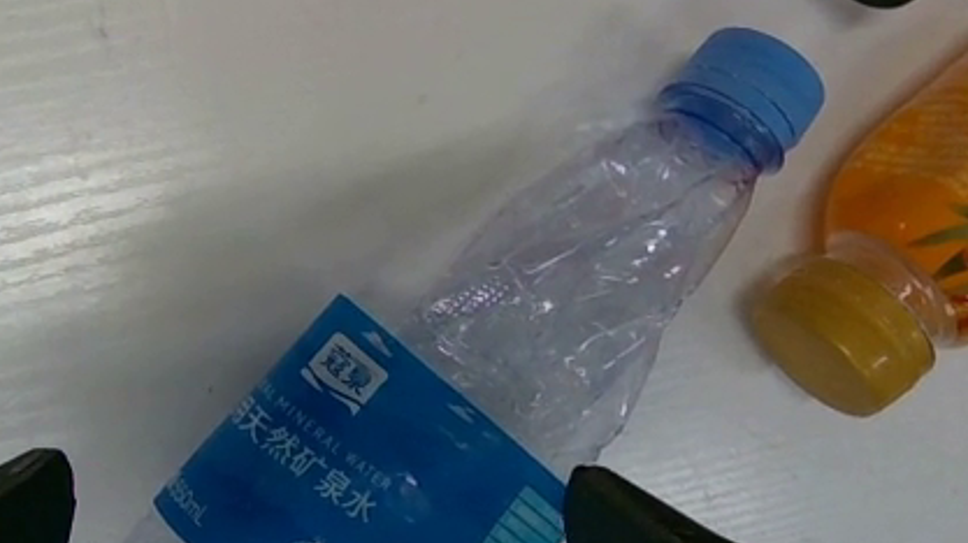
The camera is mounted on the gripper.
- After a 20 cm push forward along its pointing axis, is the end effector still shy of the white-blue cap at (750, 68)? Return a boolean.
- False
- For the white-blue cap at (750, 68), what's the left/right correction for the gripper?
- 9.6 cm to the right
- Which way to the orange bottle at (962, 207) from the tool tip, left or right?
- Right
- How far is the blue-labelled bottle at (347, 537) displaced sideways from the gripper fingers?
- 0.5 cm to the right
- Estimate how far from the lens the blue-labelled bottle at (347, 537) is.
- About 19.8 cm
- From the tips of the fingers, how far forward along the approach axis is the orange bottle at (962, 207)?
- About 7.9 cm
